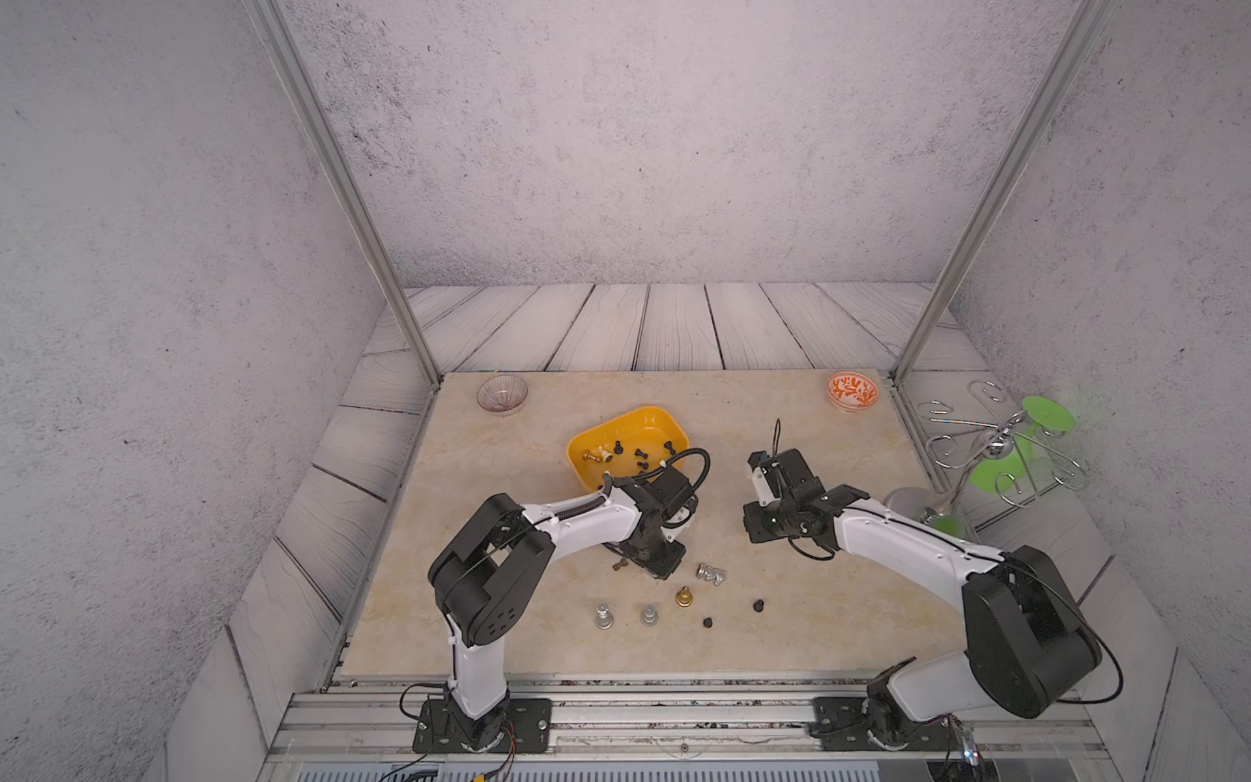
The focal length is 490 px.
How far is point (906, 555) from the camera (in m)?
0.54
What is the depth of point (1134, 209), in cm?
67.3
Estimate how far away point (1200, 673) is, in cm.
60.5
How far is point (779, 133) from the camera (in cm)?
85.2
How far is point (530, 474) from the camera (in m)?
1.05
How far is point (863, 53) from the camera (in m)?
0.76
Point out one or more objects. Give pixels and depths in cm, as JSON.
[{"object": "purple patterned glass bowl", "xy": [502, 393], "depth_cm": 116.7}, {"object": "green disc metal stand", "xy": [1006, 449], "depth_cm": 74.6}, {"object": "orange patterned ceramic bowl", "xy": [853, 392], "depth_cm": 116.6}, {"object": "silver chess piece", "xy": [603, 621], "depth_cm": 83.7}, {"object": "metal wire rack", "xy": [991, 434], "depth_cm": 75.4}, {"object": "aluminium base rail", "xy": [693, 716], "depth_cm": 75.9}]
